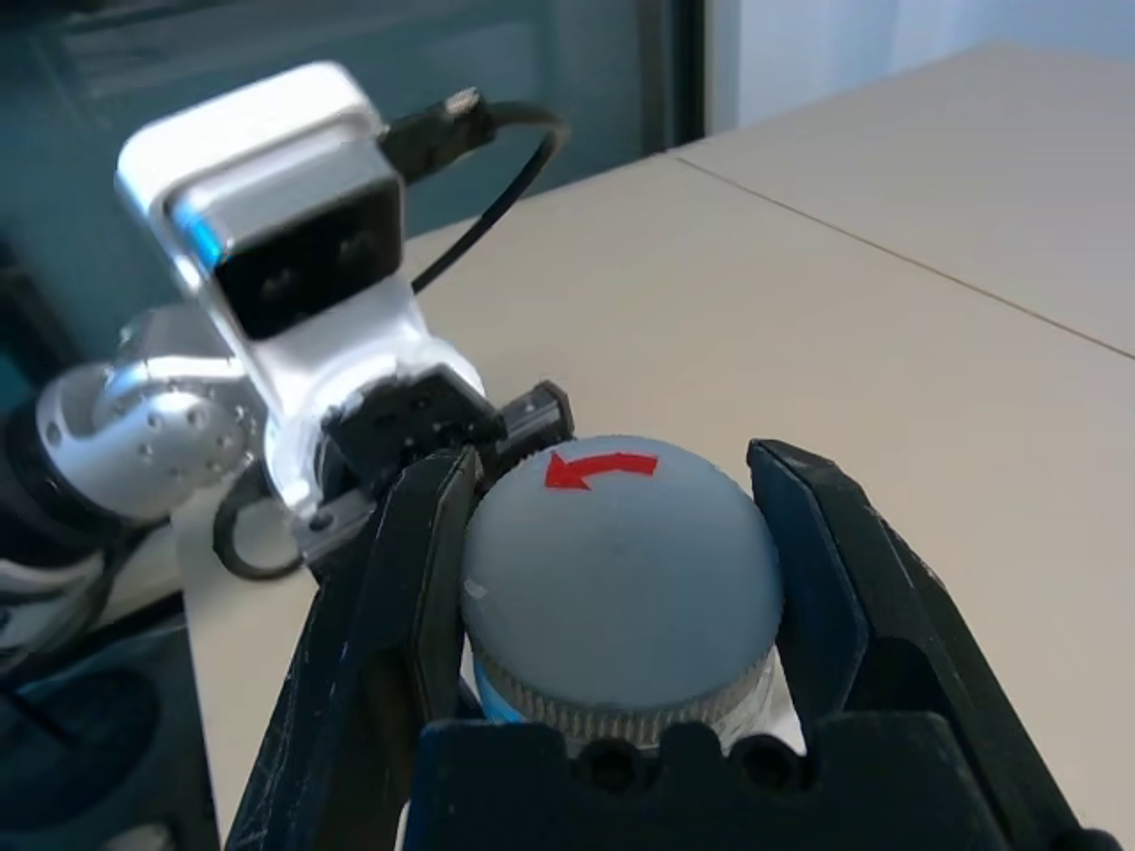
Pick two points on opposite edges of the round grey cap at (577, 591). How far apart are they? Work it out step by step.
Physical span ≈ 4.7 cm
Edge pixels: (461, 593), (780, 589)
Span in pixels = √((780 - 461)² + (593 - 589)²) = 319 px
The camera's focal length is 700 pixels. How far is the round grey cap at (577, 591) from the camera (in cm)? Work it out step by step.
Distance from the camera = focal length · physical span / span in pixels = 700 · 4.7 / 319 = 10.3 cm
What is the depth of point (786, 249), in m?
0.640
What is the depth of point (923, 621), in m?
0.081
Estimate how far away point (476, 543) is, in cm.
10.7
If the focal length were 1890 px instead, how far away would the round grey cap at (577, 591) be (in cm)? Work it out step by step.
Distance from the camera = focal length · physical span / span in pixels = 1890 · 4.7 / 319 = 27.8 cm
